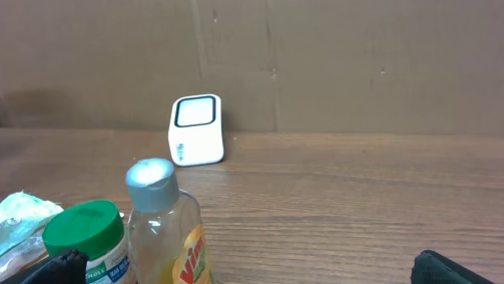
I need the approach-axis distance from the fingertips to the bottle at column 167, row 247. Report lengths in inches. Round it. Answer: 4
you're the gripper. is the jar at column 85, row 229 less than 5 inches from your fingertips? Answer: no
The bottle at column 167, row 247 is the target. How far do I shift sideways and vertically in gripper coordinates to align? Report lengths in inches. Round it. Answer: 2 left and 3 down
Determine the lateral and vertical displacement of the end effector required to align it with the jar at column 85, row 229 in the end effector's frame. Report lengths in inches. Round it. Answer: 6 left and 5 down
